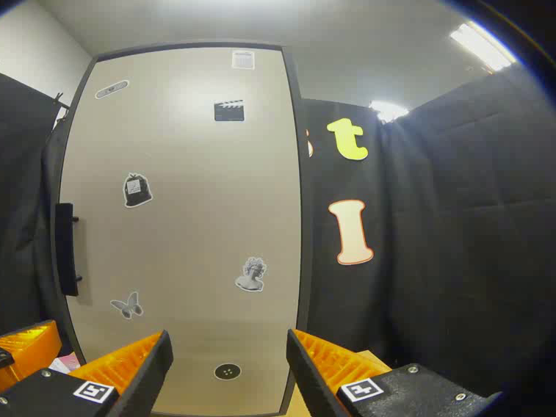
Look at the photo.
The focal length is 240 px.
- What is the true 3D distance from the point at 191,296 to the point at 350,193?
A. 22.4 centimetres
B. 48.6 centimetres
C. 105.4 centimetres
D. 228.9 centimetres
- C.
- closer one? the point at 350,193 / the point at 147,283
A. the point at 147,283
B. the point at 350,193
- A.
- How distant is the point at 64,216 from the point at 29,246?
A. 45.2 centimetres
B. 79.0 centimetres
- B.
